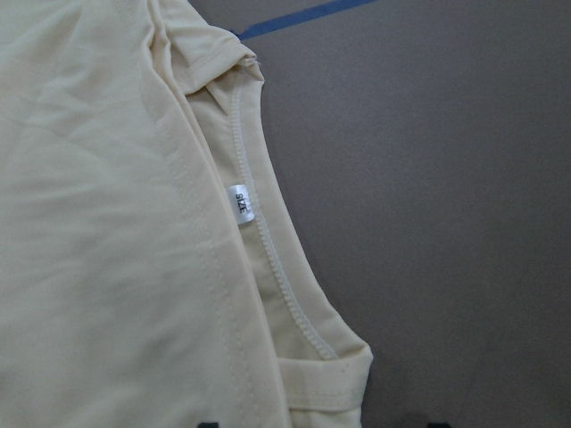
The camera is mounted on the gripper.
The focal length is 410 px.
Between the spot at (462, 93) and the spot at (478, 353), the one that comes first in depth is the spot at (478, 353).
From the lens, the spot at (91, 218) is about 19.8 cm away.
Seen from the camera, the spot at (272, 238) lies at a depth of 18.7 cm.
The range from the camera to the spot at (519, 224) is 17.9 cm.
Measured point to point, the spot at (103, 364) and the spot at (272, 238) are 8.7 cm apart.
